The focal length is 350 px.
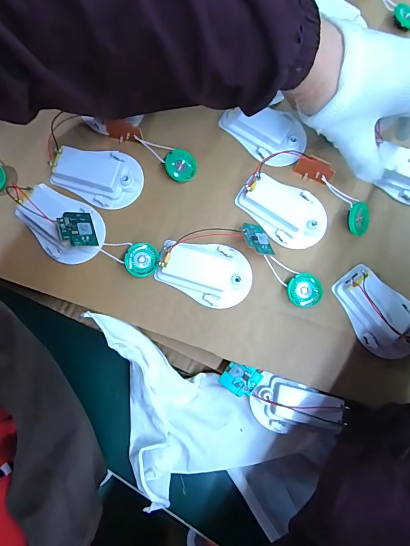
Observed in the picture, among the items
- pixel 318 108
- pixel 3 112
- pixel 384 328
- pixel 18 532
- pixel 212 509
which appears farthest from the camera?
pixel 212 509

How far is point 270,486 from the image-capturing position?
31.3cm

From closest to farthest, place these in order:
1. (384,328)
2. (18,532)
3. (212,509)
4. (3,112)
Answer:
(18,532) < (3,112) < (384,328) < (212,509)

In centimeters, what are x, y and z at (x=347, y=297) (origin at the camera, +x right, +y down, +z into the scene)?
(11.8, 2.0, 29.0)

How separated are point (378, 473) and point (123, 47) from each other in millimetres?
281

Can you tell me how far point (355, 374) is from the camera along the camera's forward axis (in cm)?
29.1

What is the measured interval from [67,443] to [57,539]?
5.3cm

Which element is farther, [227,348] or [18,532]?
[227,348]

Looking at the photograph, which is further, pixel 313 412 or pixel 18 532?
pixel 313 412

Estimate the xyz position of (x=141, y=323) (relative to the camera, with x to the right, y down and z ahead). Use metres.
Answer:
(-0.054, 0.043, 0.296)

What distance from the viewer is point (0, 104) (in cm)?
20.3

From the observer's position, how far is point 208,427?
12.21 inches

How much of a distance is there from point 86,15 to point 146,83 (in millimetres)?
56

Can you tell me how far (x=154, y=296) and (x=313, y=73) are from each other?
0.667 ft

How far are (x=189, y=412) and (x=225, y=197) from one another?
0.645 feet

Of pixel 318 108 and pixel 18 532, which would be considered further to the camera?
pixel 318 108

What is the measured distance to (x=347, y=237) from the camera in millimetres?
310

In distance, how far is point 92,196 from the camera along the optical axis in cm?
31.0

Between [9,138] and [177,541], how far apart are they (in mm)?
872

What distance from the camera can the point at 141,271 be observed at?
0.972ft

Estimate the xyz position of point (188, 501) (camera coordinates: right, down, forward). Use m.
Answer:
(-0.015, 0.209, 0.319)

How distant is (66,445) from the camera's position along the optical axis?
235 mm

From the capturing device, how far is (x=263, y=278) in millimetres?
301
